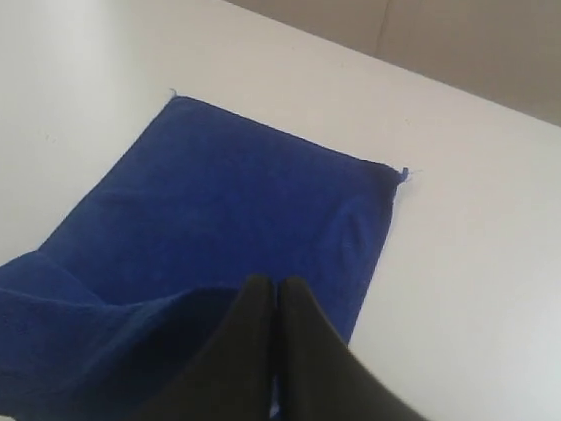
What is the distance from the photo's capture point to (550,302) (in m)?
0.466

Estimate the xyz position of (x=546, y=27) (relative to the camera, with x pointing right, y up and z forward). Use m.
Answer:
(0.427, 0.295, 0.791)

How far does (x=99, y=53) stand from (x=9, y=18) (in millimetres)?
146

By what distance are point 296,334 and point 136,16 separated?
27.19 inches

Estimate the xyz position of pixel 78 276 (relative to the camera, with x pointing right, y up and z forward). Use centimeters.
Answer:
(-17.6, -5.7, 43.4)

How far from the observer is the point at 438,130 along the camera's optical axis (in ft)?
1.939

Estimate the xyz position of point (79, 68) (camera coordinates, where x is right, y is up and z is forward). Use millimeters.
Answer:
(-250, 177, 605)

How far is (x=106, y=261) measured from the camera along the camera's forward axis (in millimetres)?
444

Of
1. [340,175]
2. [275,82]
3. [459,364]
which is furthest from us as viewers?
[275,82]

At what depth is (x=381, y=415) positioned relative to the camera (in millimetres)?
67

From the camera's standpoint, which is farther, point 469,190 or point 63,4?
point 63,4

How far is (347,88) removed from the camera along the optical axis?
625 millimetres

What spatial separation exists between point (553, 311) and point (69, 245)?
0.444m

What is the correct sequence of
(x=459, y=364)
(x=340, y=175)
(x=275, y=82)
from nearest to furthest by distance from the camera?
(x=459, y=364) < (x=340, y=175) < (x=275, y=82)

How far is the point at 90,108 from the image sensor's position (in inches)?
22.23

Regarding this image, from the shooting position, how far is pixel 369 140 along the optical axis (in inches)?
22.45

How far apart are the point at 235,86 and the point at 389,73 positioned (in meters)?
0.208

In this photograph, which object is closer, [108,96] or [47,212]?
[47,212]

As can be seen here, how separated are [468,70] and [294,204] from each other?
54.0cm

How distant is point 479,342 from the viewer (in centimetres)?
43.7

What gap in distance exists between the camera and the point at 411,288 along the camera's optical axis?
0.462 meters

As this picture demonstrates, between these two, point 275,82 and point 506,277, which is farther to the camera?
point 275,82

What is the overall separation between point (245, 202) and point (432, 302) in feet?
0.655
